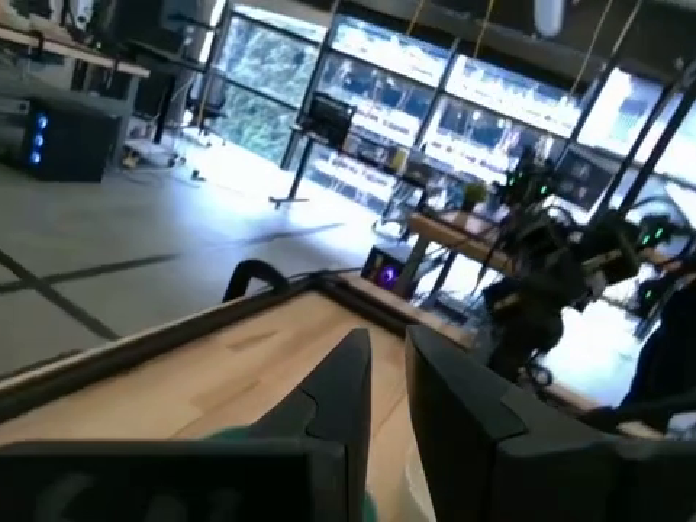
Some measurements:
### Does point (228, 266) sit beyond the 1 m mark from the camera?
yes

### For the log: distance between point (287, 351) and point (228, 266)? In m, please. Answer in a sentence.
They're about 2.20 m apart.

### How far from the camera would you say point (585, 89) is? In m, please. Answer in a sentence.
It's about 4.00 m away.

